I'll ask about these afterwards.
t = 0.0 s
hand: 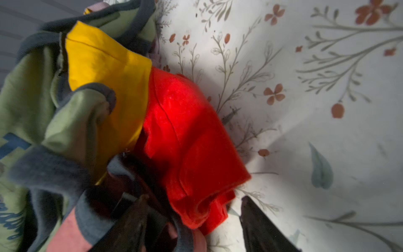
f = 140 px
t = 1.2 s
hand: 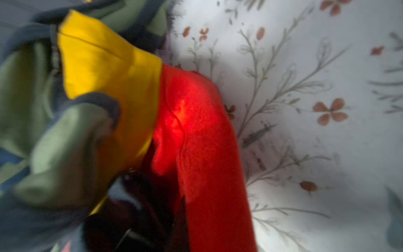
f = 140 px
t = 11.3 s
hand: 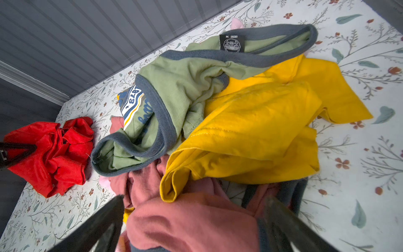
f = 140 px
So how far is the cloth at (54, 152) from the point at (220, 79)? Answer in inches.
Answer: Around 19.1 in.
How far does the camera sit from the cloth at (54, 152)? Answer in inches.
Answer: Around 15.6 in.
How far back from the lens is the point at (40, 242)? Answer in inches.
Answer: Around 15.1 in.
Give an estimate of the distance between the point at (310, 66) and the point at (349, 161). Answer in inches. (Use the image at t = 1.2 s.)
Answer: Around 2.0 in.
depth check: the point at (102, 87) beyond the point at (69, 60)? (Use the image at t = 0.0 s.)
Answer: Nope.
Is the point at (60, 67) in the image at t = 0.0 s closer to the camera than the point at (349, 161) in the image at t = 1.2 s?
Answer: Nope.
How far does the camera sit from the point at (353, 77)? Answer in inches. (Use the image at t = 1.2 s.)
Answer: Around 2.8 in.
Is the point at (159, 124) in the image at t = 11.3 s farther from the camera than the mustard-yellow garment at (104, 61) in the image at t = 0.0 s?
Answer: Yep.
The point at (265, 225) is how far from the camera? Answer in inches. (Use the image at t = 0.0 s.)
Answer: Around 2.7 in.
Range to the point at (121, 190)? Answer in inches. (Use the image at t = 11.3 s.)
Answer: Around 8.5 in.
